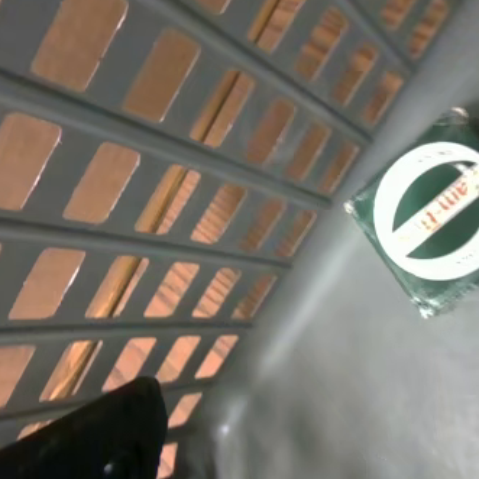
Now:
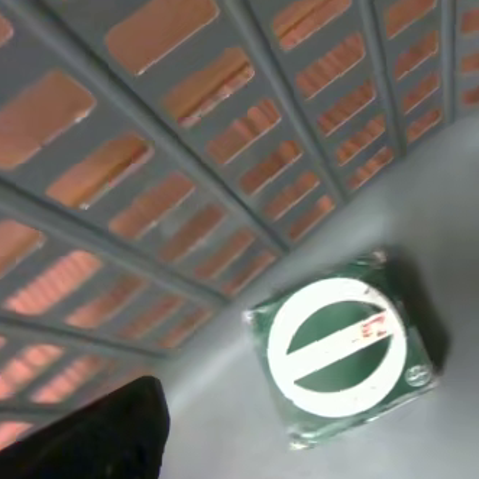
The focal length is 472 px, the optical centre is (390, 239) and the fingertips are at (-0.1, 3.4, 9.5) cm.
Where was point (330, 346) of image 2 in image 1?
[433, 213]
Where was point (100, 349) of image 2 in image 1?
[230, 262]
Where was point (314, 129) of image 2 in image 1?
out of view
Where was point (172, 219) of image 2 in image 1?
[244, 120]
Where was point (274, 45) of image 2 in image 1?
out of view
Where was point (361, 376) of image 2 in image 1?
[470, 233]
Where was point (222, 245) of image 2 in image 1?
[302, 141]
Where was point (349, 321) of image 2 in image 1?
[444, 184]
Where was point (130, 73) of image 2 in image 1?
out of view
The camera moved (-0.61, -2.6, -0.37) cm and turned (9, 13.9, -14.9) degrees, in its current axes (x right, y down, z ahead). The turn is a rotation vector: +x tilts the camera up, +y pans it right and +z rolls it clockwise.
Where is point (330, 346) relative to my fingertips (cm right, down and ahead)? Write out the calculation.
In image 1: (433, 213)
Lens distortion: small
With the camera's turn undone = (433, 213) rotated by (-9, -13.9, 14.9) degrees = (314, 284)
Parallax in y = 284 - 346 = -62 px
Pixels from centre = 284 - 239 = 45 px
Depth = (focal length * move down - pixels from centre * move ahead) / parallax = (472 * (-2.6) - 45 * (-0.37)) / (-62) = (-1227.2 - (-16.65)) / (-62) = -1210.55 / (-62) = 19.5 cm
Right of the camera = (x - centre x) * depth / focal length = (330 - 390) * 19.5 / 472 = -2.5 cm
Down from the camera = (y - centre y) * depth / focal length = (346 - 239) * 19.5 / 472 = 4.4 cm
Offset = (right, down, depth) - fingertips = (-2.5, 4.4, 19.5) - (-0.1, 3.4, 9.5) = (-2.4, 1.0, 10.0) cm
Between the fingers? no
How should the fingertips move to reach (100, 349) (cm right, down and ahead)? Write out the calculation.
In image 1: (230, 262)
Lens distortion: small
With the camera's turn undone = (230, 262) rotated by (-9, -13.9, 14.9) degrees = (74, 280)
Parallax in y = 280 - 349 = -69 px
Pixels from centre = 280 - 239 = 41 px
Depth = (focal length * move down - pixels from centre * move ahead) / parallax = (472 * (-2.6) - 41 * (-0.37)) / (-69) = (-1227.2 - (-15.17)) / (-69) = -1212.03 / (-69) = 17.6 cm
Right of the camera ≈ -11.0 cm
Down from the camera ≈ 4.1 cm
Offset = (right, down, depth) - fingertips = (-11.0, 4.1, 17.6) - (-0.1, 3.4, 9.5) = (-10.9, 0.7, 8.1) cm
Between the fingers? no
